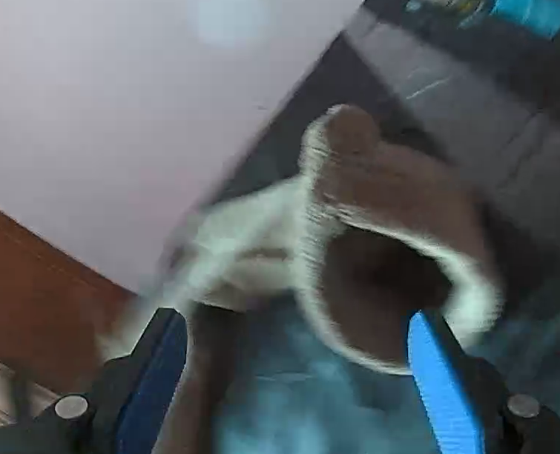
Pixel <268, 41> lies at roughly 1.68 metres from the camera.
Pixel <74, 187> appears at a camera distance of 2.04 metres.
The front-to-back separation from pixel <432, 15> back to pixel <168, 64> is 1.33 metres.
The straight-line distance between pixel <168, 64> and pixel <432, 15> is 1.53 metres.
As the crow flies, pixel <41, 334> to pixel <532, 93> is 2.17 metres.
From where the picture was taken, pixel <41, 334> is about 1.89 metres away.
